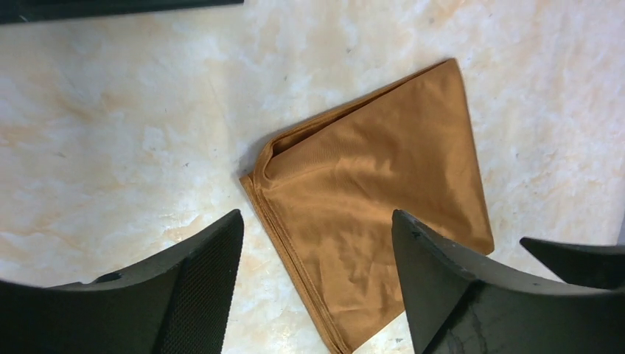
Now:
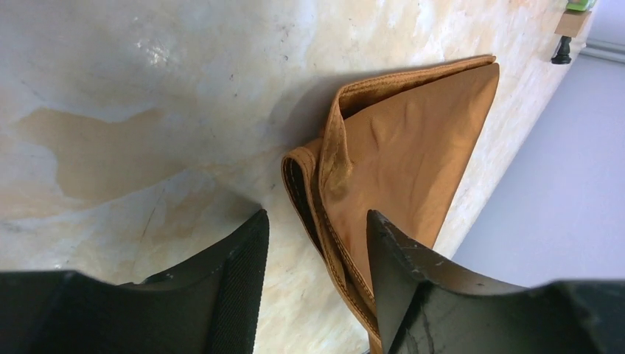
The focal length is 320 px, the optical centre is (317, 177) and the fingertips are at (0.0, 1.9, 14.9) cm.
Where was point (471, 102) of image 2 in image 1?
[441, 97]
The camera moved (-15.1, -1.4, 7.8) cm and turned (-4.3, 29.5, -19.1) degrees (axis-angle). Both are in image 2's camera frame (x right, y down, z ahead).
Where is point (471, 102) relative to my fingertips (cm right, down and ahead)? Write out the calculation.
Same point in image 1: (441, 97)
Lens distortion: small
Corrected for the turn = (441, 97) rotated by (4.3, -29.5, 19.1) degrees = (296, 94)
Parallax in x = 296 − 471 = -175 px
Pixels from centre = 296 − 317 = -21 px
Depth = (focal length × move right − pixels from centre × move ahead) / parallax = (320 × (-15.1) − (-21) × 7.8) / (-175) = (-4832 − (-163.8)) / (-175) = -4668.2 / (-175) = 26.7 cm
Right of the camera = (x − centre x) × depth / focal length = (471 − 317) × 26.7 / 320 = 12.8 cm
Down from the camera = (y − centre y) × depth / focal length = (102 − 177) × 26.7 / 320 = -6.3 cm
Offset = (right, down, depth) − fingertips = (12.8, -6.3, 26.7) − (0.0, 1.9, 14.9) = (12.8, -8.2, 11.8) cm
Is that point where the fingertips would close? no
